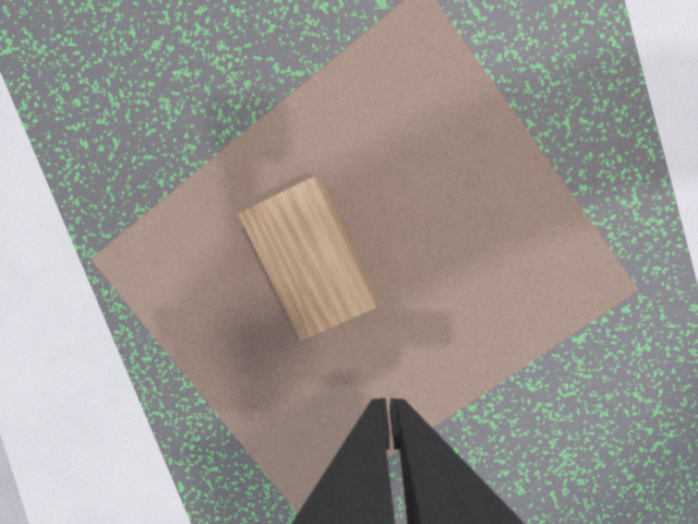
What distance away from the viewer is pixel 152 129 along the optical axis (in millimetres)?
230

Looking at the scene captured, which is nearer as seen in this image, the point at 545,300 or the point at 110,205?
the point at 545,300

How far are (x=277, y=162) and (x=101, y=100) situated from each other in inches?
4.62

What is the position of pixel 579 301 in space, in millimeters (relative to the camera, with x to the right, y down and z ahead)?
(112, 19, 197)

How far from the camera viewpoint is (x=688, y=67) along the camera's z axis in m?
0.21

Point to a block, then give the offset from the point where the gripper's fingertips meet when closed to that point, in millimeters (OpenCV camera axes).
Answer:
(309, 258), offset (-29, -45, 49)

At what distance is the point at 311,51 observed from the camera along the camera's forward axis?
0.723ft

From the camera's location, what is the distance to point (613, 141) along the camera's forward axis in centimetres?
21.8

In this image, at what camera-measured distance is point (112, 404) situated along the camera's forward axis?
253 mm

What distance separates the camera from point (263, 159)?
197 mm

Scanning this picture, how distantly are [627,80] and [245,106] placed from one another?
8.02 inches

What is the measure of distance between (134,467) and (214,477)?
0.169ft

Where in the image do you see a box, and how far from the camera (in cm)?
(417,230), 19.7 cm

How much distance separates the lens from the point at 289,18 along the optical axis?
0.717 feet

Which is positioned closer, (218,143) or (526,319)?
(526,319)

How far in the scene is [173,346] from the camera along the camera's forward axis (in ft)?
0.69

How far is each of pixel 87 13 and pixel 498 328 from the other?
27.6 centimetres

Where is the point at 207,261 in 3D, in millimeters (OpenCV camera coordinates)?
(-71, 0, 204)
